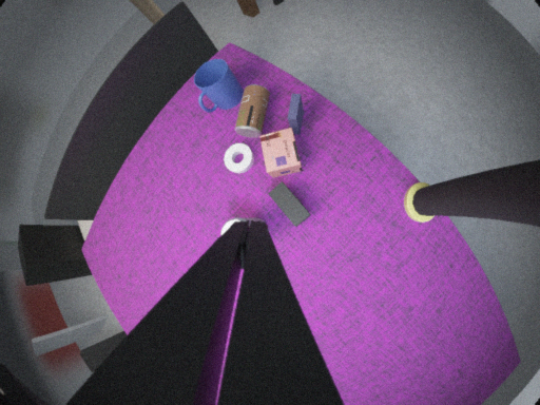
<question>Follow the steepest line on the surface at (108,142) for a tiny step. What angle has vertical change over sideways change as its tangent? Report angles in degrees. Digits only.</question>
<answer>90</answer>
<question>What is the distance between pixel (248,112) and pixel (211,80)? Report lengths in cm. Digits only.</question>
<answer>18</answer>
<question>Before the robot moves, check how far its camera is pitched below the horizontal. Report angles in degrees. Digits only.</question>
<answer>76</answer>
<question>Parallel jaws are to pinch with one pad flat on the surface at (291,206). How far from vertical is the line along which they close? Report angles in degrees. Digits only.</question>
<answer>0</answer>
